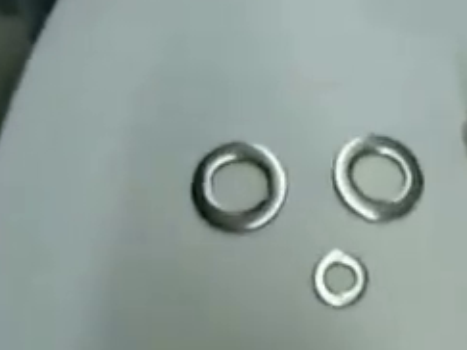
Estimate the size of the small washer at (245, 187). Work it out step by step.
Real size: about 3.5 cm
Opposite edges: (193, 187), (287, 187)
Apparent size = 287 - 193 = 94 px
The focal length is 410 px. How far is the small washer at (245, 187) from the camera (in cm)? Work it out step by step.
Distance = focal length * real size / apparent size = 410 * 3.5 / 94 = 15.3 cm
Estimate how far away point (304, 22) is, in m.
0.18
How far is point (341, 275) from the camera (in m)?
0.14
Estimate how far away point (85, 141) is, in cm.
15.7
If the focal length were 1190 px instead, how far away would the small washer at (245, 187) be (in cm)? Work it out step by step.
Distance = focal length * real size / apparent size = 1190 * 3.5 / 94 = 44.3 cm
